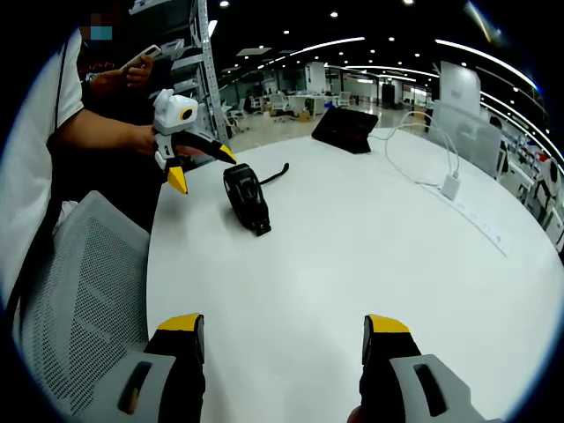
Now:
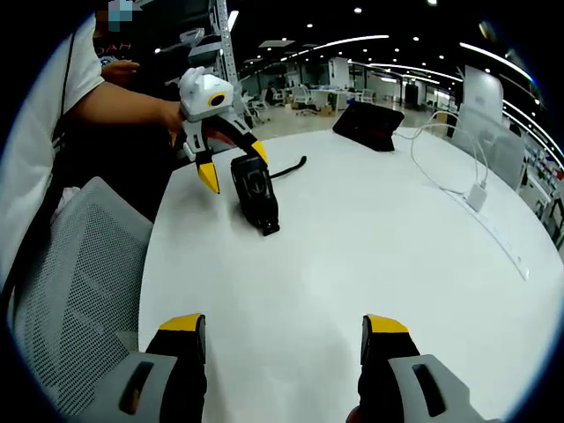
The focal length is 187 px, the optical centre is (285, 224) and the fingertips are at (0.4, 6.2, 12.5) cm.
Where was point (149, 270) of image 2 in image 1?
[150, 279]
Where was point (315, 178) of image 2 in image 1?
[300, 182]
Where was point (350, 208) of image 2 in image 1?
[332, 207]
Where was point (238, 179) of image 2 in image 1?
[231, 187]
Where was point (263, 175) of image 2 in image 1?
[254, 182]
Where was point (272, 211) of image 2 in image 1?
[264, 214]
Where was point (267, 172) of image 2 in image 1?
[256, 179]
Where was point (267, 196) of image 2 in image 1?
[258, 200]
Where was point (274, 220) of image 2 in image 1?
[266, 222]
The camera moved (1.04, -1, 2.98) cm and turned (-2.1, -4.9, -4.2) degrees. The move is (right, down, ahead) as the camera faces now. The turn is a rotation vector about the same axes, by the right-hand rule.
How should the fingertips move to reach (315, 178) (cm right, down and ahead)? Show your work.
In image 1: (300, 182)
Lens distortion: small
Corrected for the turn = (300, 182) rotated by (2.1, 4.9, 4.2) degrees = (320, 176)
Disparity in x = 320 − 315 = 5 px, too small to triangulate
Depth ≈ 34.4 cm
Right of the camera ≈ 5.8 cm
Down from the camera ≈ -8.7 cm
From the fingertips = (right, down, depth) − fingertips = (5.8, -8.7, 34.4) − (0.4, 6.2, 12.5) = (5.4, -14.9, 21.9) cm
Between the fingers? no
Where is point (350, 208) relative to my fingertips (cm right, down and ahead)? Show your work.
In image 1: (332, 207)
Lens distortion: small
Corrected for the turn = (332, 207) rotated by (2.1, 4.9, 4.2) degrees = (351, 204)
Disparity in y = 204 − 208 = -4 px, too small to triangulate
Depth ≈ 27.2 cm
Right of the camera ≈ 9.9 cm
Down from the camera ≈ -2.4 cm
From the fingertips = (right, down, depth) − fingertips = (9.9, -2.4, 27.2) − (0.4, 6.2, 12.5) = (9.5, -8.6, 14.7) cm
Between the fingers? no
